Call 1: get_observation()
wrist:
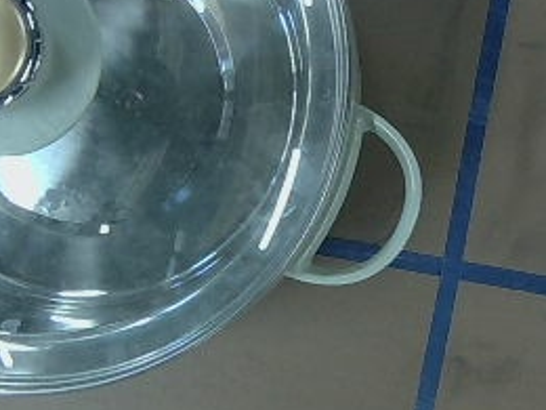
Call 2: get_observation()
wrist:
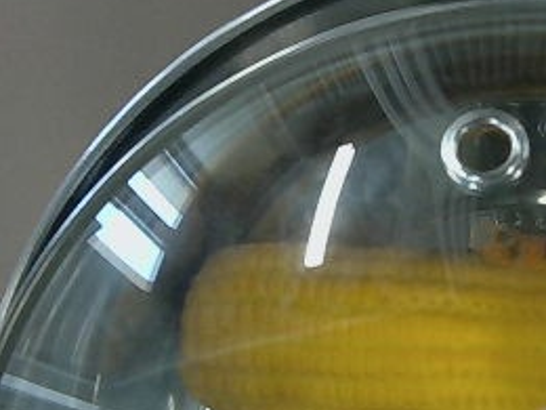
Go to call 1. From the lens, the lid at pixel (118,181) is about 45.0 cm away.
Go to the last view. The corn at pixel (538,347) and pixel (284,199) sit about 7.0 cm from each other.
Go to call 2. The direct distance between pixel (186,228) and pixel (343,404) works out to 5.8 cm.
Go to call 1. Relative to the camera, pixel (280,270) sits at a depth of 36.1 cm.
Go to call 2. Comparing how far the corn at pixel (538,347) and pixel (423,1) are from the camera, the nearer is pixel (423,1).
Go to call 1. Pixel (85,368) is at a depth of 37.6 cm.
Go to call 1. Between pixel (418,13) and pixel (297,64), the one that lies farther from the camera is pixel (418,13).
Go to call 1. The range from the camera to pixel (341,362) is 49.6 cm.
